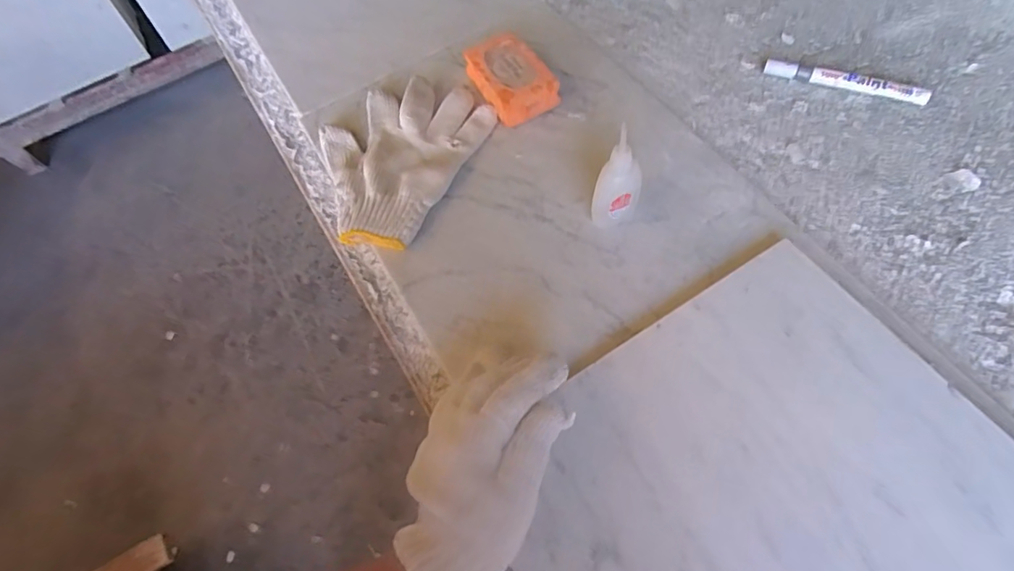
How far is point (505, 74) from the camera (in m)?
0.52
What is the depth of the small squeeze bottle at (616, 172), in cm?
42.2
